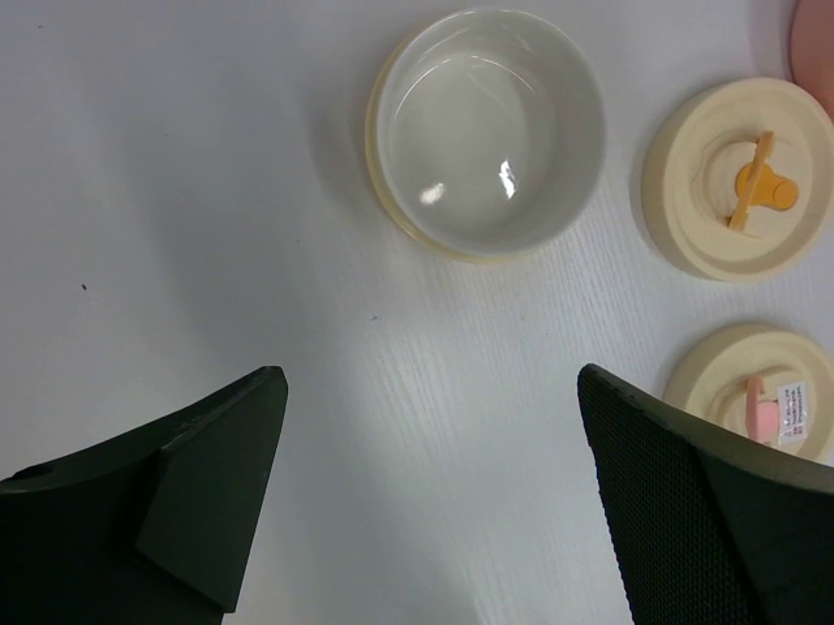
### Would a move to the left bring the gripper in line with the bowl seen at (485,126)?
No.

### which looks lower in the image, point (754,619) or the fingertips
Point (754,619) is lower in the image.

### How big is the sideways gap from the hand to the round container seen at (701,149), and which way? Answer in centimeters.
15.6 centimeters to the right.

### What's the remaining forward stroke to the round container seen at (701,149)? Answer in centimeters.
17.7 centimeters ahead.

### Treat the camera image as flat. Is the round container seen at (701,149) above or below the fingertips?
The round container seen at (701,149) appears above the fingertips in the camera image.

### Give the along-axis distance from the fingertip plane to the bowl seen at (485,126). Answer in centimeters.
16.8 centimeters from the fingertips.

